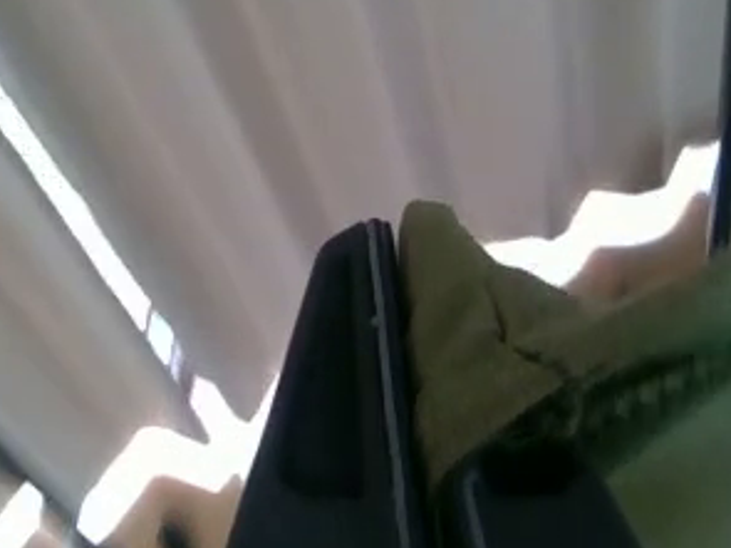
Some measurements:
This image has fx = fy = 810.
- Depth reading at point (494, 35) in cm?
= 93.8
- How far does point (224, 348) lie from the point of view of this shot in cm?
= 109.4
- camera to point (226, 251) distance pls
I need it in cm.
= 100.3
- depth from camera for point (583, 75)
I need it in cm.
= 102.8
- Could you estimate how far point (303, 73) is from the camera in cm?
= 87.4
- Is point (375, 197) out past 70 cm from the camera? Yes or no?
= yes
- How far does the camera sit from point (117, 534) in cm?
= 113.9
